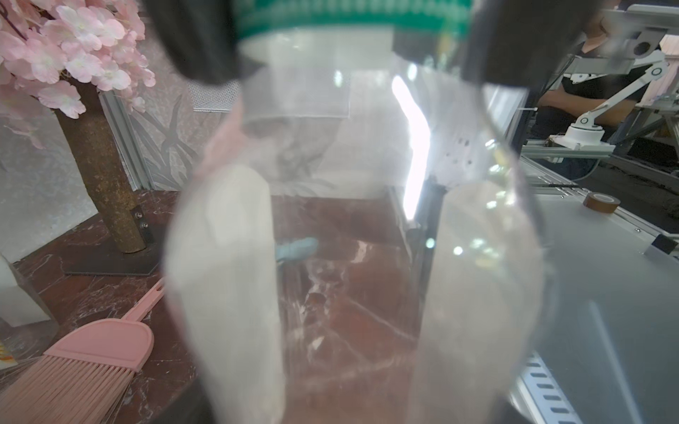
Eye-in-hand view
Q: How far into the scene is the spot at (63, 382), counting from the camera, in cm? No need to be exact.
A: 26 cm
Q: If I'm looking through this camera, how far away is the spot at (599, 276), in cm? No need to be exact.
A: 42 cm
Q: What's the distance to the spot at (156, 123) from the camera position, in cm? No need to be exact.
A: 66 cm
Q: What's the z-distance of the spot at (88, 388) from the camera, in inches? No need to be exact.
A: 10 in
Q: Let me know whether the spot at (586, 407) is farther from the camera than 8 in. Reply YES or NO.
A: YES
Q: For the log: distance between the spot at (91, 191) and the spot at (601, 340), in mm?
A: 783 mm
